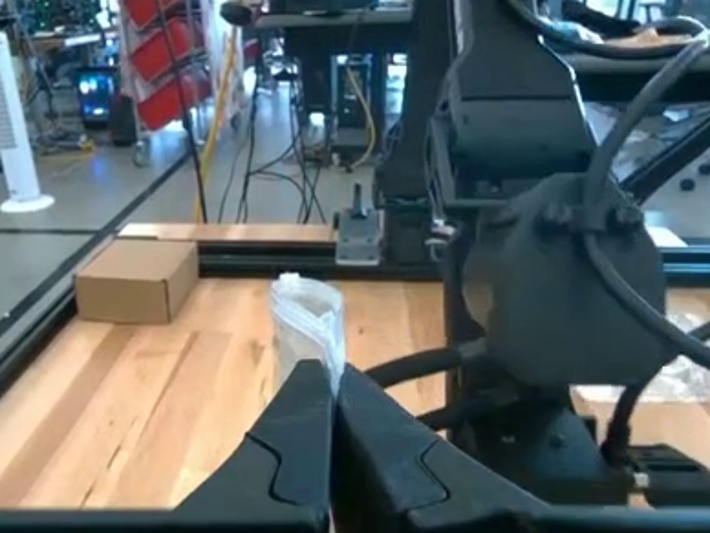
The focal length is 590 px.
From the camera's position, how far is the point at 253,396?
0.493m

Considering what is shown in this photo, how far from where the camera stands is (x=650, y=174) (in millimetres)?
655

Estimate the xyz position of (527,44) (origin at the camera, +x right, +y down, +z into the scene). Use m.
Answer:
(0.089, -0.116, 0.331)

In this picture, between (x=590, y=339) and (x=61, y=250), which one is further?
(x=61, y=250)

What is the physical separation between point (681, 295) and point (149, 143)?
3.769 metres

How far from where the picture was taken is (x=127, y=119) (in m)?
3.869

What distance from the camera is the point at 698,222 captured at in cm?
297.0

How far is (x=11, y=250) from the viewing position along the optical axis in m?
2.595

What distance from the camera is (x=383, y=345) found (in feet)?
1.882

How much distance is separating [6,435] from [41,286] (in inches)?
82.33

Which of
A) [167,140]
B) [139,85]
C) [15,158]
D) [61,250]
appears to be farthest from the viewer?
[167,140]

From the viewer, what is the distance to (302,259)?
28.15 inches

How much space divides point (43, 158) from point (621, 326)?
15.040 feet

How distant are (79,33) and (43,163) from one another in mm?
925

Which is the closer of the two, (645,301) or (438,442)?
(438,442)

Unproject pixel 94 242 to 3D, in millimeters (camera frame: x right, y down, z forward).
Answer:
(-1240, -115, 2687)

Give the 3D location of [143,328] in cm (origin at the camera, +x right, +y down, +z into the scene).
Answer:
(-21.9, 6.4, 58.9)

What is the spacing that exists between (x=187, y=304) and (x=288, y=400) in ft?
1.900

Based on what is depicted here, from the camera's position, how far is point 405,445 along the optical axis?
72 mm

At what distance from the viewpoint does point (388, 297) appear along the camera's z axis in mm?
661

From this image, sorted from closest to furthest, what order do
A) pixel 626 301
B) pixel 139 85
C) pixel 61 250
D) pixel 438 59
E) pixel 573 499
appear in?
pixel 626 301 < pixel 573 499 < pixel 438 59 < pixel 61 250 < pixel 139 85

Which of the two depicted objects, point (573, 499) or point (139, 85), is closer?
point (573, 499)

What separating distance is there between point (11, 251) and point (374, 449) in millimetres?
2972
